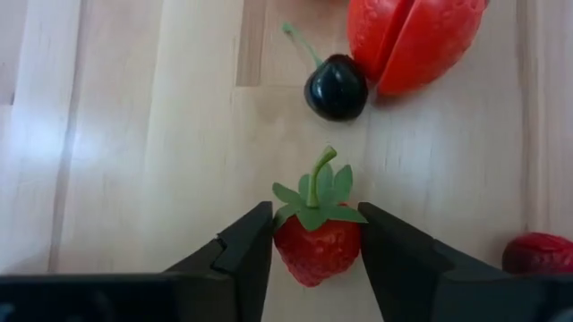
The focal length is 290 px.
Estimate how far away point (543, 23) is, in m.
0.112
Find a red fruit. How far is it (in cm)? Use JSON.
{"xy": [319, 251], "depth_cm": 9.0}
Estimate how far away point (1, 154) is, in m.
0.160
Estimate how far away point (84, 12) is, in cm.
15.7
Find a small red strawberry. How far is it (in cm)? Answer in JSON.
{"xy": [317, 233], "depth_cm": 9.2}
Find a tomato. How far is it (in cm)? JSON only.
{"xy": [410, 35], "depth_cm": 8.7}
